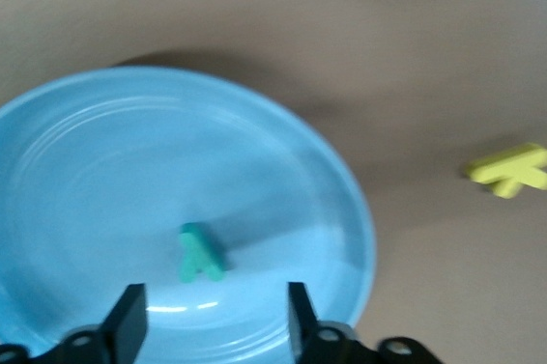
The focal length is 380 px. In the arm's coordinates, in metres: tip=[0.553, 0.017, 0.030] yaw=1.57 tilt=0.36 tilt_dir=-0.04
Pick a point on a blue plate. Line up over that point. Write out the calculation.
Blue plate: at (73, 174)
Going straight down, the gripper lands at: (220, 257)
Error right in the image ≈ -0.065 m
Error up in the image ≈ 0.048 m
Image right, in the arm's axes = (cos(yaw), sin(yaw)) = (cos(1.57), sin(1.57)) = (0.001, 1.000)
Image up, in the arm's axes = (-sin(yaw), cos(yaw)) = (-1.000, 0.001)
Move = error right × image right + error up × image up = -0.065 × (0.001, 1.000) + 0.048 × (-1.000, 0.001) = (-0.048, -0.065) m
Goal = tip + move = (0.553, 0.017) + (-0.048, -0.065) = (0.505, -0.048) m
Length of the move = √((-0.048)² + (-0.065)²) = 0.081 m
Lined up to begin with (within 0.02 m)? 0.081 ≥ 0.02, so no
